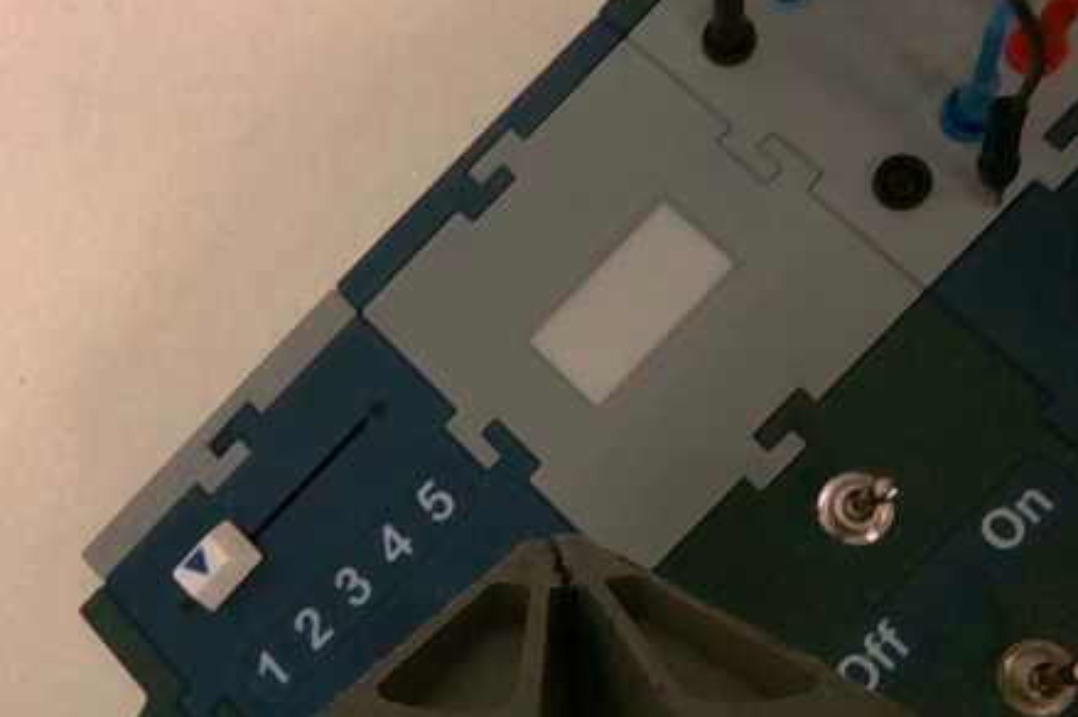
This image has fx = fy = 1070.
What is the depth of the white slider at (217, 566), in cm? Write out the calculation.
Real span ≈ 2.1 cm
Edges: (187, 597), (248, 536)
Apparent span = √((248 - 187)² + (597 - 536)²) = 86 px
Distance from the camera = focal length × real span / apparent span = 1070 × 2.1 / 86 = 26.1 cm
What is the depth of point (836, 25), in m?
0.267
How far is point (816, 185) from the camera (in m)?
0.263
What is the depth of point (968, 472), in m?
0.247
